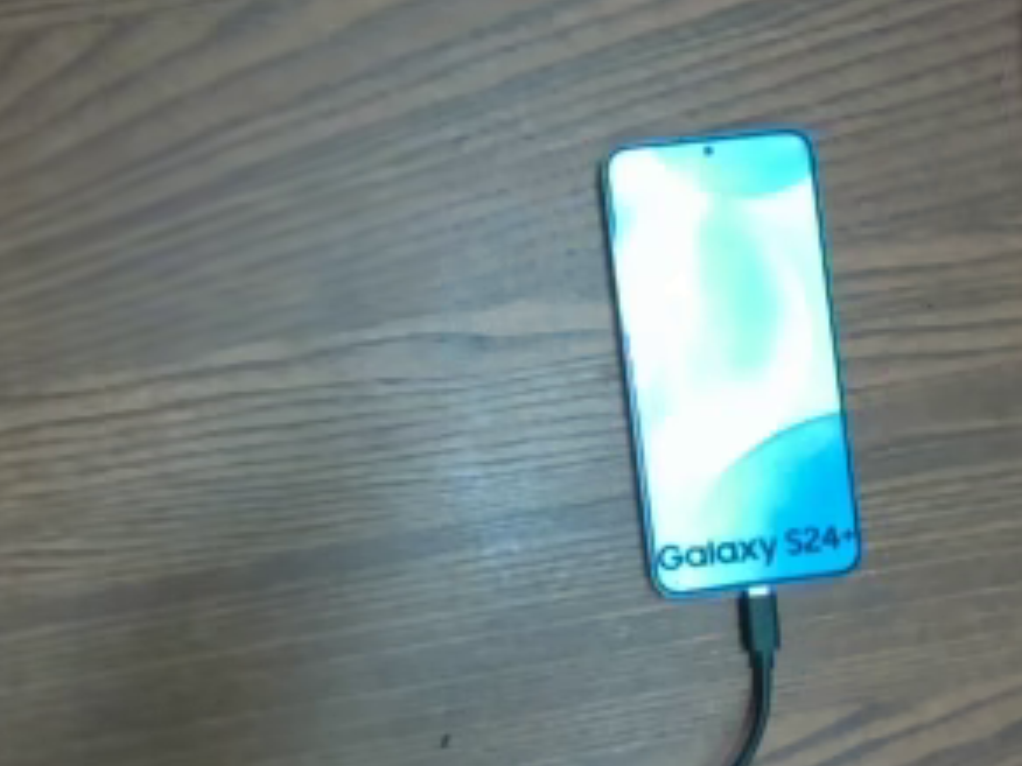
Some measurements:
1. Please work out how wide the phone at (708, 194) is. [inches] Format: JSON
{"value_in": 2.9}
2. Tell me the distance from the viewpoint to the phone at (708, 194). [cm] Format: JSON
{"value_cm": 39.6}
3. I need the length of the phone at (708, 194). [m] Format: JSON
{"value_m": 0.158}
